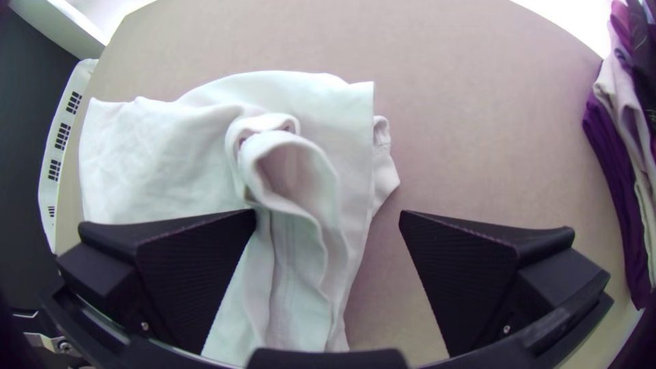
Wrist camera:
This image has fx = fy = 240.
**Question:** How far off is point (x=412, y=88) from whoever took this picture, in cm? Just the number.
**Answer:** 16.0

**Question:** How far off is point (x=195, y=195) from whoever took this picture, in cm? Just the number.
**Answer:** 10.1

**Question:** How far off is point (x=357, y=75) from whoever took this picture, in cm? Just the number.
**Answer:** 17.0

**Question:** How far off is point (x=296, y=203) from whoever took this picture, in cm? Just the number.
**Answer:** 9.0

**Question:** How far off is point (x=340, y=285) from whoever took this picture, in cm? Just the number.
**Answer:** 9.3

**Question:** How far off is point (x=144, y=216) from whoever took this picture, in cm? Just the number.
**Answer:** 9.3

